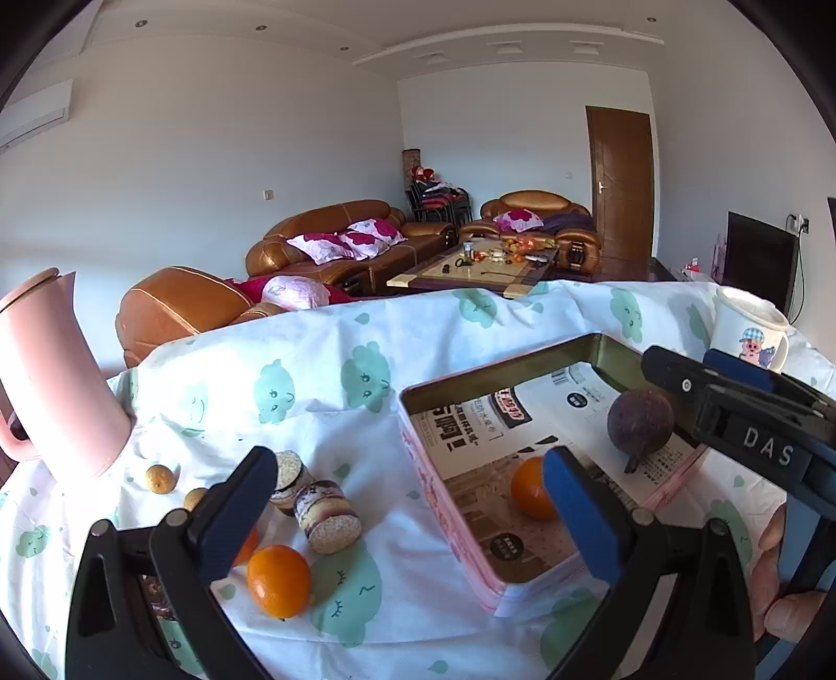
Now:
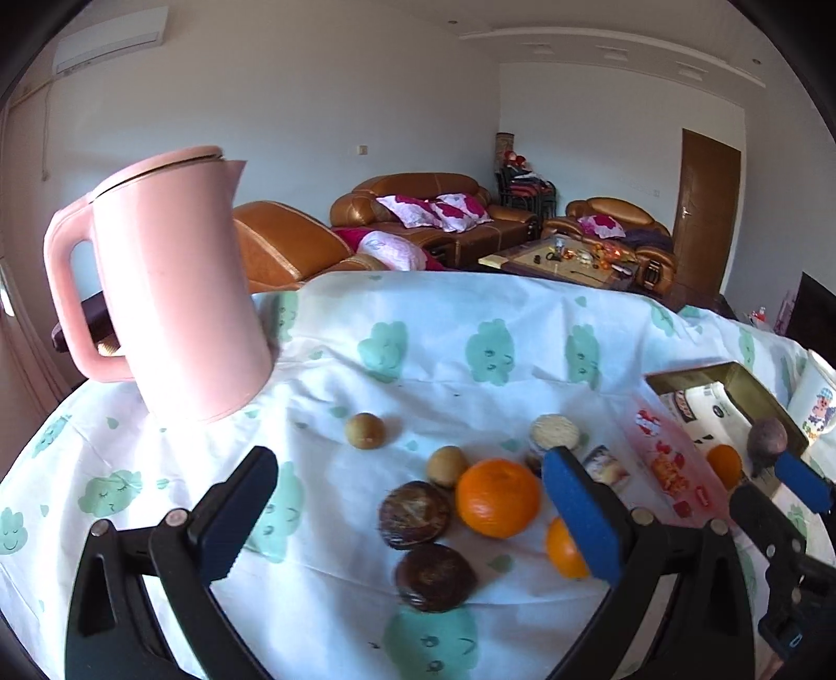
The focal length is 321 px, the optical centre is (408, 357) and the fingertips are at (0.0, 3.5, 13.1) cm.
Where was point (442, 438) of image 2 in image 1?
[211, 480]
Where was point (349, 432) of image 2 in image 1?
[146, 481]
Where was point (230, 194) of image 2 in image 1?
[66, 306]
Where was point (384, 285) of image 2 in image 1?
[194, 348]
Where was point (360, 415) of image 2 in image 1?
[153, 466]
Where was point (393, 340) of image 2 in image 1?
[198, 397]
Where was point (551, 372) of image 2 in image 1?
[329, 402]
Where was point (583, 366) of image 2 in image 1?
[368, 388]
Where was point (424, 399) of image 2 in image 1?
[216, 447]
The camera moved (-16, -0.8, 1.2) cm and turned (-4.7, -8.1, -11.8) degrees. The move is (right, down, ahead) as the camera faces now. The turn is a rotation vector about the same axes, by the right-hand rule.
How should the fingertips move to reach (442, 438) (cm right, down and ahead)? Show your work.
In image 1: (211, 480)
Lens distortion: too large to triangulate
Estimated depth ≈ 21.6 cm
Right of the camera ≈ 2.4 cm
Down from the camera ≈ 5.6 cm
From the fingertips = (right, down, depth) − fingertips = (2.4, 5.6, 21.6) − (0.0, 3.5, 13.1) = (2.4, 2.1, 8.5) cm
Between the fingers? no
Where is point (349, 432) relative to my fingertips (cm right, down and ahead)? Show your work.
In image 1: (146, 481)
Lens distortion: too large to triangulate
Estimated depth ≈ 20.4 cm
Right of the camera ≈ -3.9 cm
Down from the camera ≈ 4.9 cm
From the fingertips = (right, down, depth) − fingertips = (-3.9, 4.9, 20.4) − (0.0, 3.5, 13.1) = (-3.9, 1.4, 7.3) cm
Between the fingers? no
